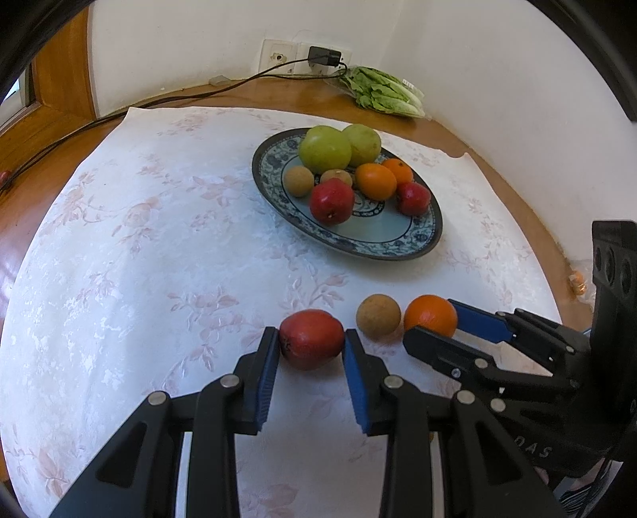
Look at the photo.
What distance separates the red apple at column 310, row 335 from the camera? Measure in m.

0.103 metres or so.

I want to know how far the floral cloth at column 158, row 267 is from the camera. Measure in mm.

Approximately 130 millimetres.

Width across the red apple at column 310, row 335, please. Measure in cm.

Somewhere near 3.0 centimetres.

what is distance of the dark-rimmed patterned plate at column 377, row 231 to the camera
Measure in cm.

18.5 centimetres, roughly.

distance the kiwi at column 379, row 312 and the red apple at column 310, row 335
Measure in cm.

About 4.6 centimetres.

